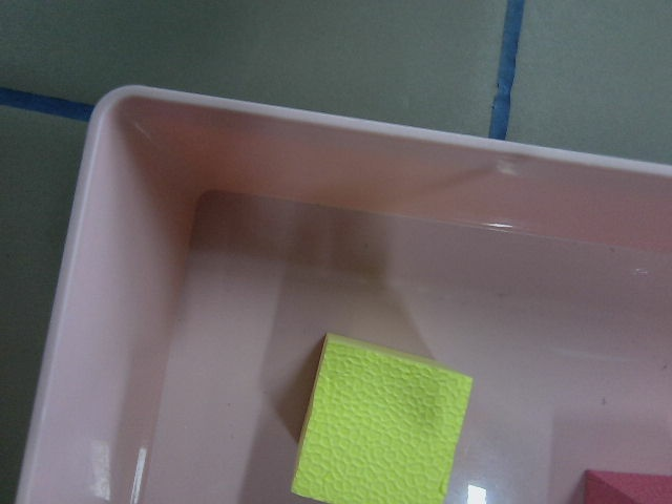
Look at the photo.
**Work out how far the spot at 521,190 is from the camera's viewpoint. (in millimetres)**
207 mm

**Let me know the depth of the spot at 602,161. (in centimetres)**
17.2 cm

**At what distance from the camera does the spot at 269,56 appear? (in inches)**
11.0 in

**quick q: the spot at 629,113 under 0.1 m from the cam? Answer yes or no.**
no

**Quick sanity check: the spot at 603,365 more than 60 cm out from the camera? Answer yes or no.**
no

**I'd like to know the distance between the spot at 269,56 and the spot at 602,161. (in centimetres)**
18.9 cm

